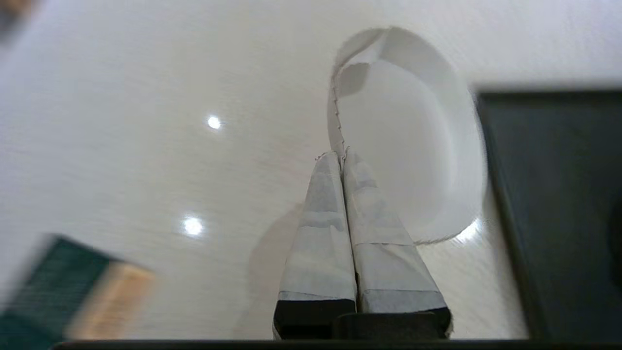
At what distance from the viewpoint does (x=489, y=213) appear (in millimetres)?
236

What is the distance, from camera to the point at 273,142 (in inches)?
11.32

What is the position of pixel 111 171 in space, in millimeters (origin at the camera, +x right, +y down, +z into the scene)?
(-181, -7, 287)

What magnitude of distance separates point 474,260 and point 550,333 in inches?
2.27

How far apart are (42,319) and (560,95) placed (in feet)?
1.468

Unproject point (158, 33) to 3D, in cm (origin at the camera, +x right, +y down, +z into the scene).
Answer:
(-18.6, -17.8, 38.5)

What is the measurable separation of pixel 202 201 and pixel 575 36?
39.2 cm

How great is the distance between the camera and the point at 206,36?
0.373m

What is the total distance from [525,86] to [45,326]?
435 millimetres

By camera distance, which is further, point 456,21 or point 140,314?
point 456,21

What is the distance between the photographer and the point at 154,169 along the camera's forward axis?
28.4 centimetres

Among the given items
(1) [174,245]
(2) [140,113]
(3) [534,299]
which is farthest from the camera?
(2) [140,113]

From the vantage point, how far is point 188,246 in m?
0.245

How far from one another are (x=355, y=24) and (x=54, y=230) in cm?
35.6

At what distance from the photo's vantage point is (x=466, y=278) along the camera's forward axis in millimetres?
217

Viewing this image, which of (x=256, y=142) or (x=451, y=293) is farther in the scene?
(x=256, y=142)

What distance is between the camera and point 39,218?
26.9 cm

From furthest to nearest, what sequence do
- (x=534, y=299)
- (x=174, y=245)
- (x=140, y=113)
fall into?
(x=140, y=113), (x=174, y=245), (x=534, y=299)

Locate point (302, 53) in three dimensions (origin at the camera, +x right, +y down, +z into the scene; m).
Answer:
(-0.009, -0.136, 0.343)

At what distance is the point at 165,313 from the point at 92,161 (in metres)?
0.168

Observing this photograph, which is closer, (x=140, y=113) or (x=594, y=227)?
(x=594, y=227)

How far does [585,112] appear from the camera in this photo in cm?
26.6

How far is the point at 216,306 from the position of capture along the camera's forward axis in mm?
222
